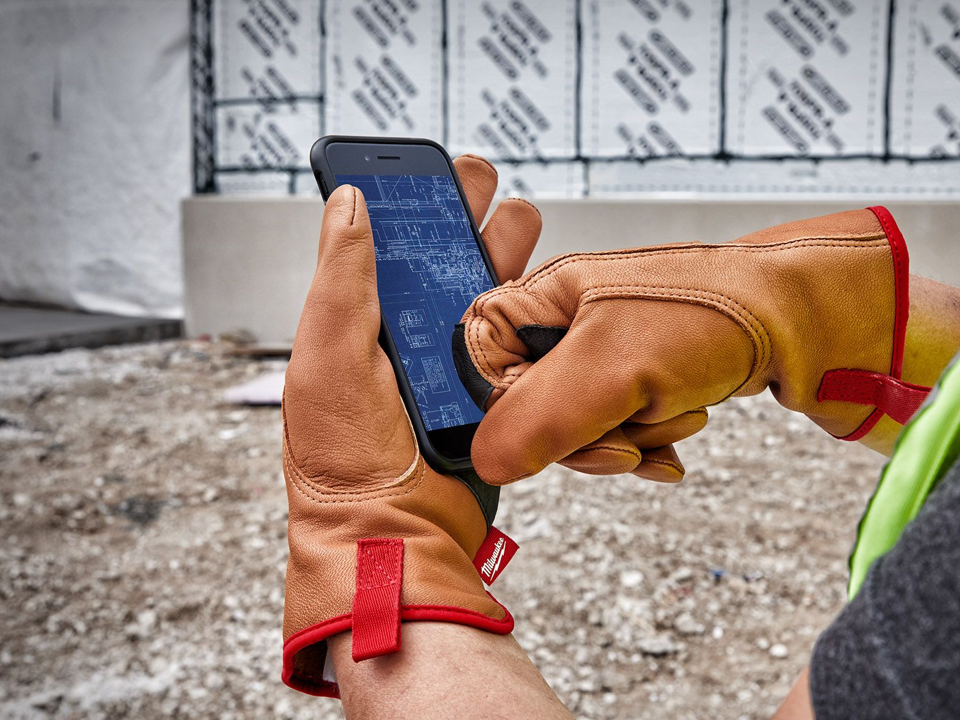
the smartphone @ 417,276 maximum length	14.6 cm
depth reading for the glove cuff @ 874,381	41.2 cm
